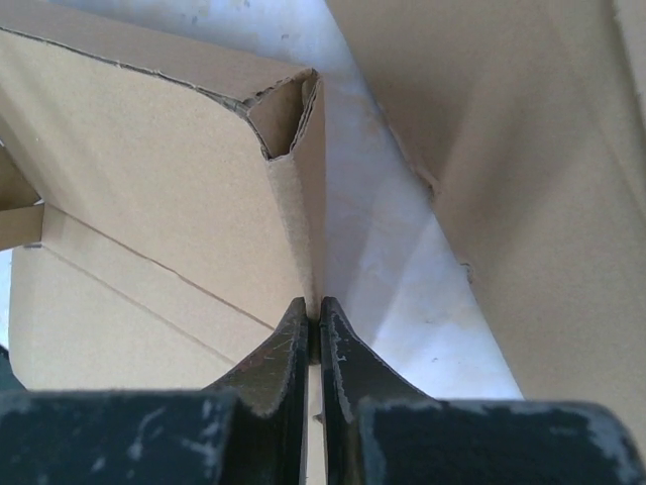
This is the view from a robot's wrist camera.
Nearer to camera: the spot at pixel (x=364, y=47), or the spot at pixel (x=165, y=224)? the spot at pixel (x=364, y=47)
what is distance of the box near (x=133, y=172) to the camera
[m] approx. 0.186 m
Of the spot at pixel (x=35, y=91) and the spot at pixel (x=44, y=198), which is a longer way from the camera? the spot at pixel (x=44, y=198)
